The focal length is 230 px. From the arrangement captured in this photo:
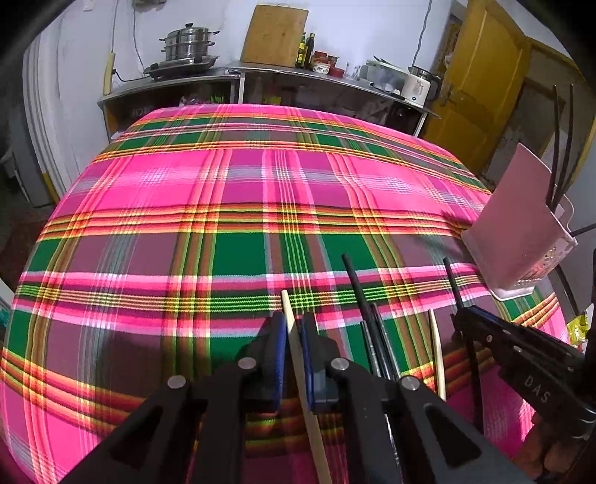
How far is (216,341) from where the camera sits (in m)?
0.114

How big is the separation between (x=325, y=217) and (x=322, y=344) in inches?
4.71

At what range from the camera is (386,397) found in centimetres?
6.3

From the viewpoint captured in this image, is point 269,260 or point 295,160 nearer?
point 269,260

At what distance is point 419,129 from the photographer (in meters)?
1.045

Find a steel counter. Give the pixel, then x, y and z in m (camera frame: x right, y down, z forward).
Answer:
[231, 75], at (-0.283, -0.819, 0.734)

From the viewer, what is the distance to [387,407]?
0.062 m

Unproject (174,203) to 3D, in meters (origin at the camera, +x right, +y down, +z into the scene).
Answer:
(-0.101, -0.048, 0.169)

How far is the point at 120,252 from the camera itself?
13.2 centimetres

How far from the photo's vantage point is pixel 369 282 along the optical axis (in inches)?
6.10

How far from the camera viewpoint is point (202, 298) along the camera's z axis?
127 mm

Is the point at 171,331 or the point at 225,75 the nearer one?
the point at 171,331

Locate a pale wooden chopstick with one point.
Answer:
(289,309)

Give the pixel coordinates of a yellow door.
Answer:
(481, 86)

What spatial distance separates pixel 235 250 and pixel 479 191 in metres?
0.481

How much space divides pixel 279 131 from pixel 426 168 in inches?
9.89

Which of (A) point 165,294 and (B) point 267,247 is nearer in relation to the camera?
(A) point 165,294

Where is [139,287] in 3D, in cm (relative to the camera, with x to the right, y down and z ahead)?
(-10.0, 1.8, 12.1)

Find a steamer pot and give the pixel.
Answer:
(188, 45)

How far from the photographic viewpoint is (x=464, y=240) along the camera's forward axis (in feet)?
0.714

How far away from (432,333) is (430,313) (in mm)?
16
